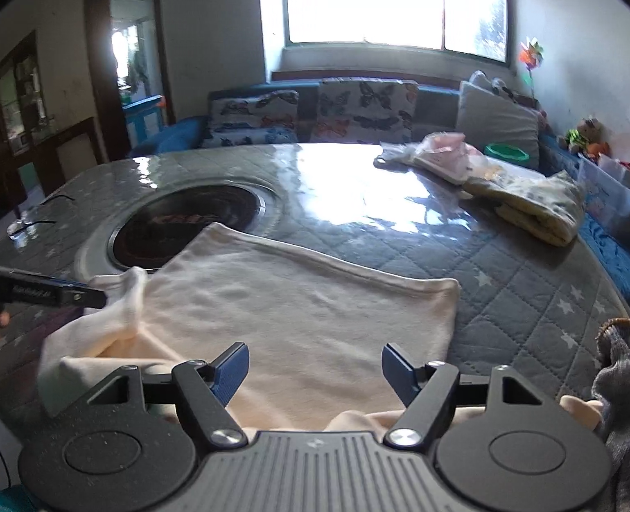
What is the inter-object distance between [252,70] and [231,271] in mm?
2039

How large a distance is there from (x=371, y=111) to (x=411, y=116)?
25.0cm

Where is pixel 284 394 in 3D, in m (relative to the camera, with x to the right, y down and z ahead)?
(-0.020, 0.091, 0.186)

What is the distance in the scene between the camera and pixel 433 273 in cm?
28.7

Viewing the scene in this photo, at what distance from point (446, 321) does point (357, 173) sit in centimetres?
34.2

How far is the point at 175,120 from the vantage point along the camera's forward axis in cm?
204.9

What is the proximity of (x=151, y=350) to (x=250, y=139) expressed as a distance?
5.547 feet

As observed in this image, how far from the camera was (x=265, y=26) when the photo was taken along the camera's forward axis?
1.66m

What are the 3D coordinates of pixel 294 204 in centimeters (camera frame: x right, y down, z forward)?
(-2.8, -7.2, 41.5)

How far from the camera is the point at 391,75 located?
75.59 inches

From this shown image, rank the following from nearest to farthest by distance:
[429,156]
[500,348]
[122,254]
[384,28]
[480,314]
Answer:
[500,348], [480,314], [122,254], [429,156], [384,28]

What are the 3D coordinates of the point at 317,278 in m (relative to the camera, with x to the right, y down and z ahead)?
(0.002, 0.020, 0.281)

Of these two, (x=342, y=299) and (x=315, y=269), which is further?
(x=315, y=269)

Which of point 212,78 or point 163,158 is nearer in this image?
point 163,158

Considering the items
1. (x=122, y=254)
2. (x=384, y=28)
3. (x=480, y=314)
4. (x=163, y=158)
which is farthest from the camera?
(x=384, y=28)

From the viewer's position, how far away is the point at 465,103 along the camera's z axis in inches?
61.72

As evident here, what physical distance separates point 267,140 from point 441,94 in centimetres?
113.6

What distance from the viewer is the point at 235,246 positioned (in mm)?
327

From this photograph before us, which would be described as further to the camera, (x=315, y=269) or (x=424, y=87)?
(x=424, y=87)

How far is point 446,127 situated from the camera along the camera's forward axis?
5.598ft

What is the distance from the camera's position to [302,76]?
1973 mm

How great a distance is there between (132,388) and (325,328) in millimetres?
174

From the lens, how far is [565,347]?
0.20 meters
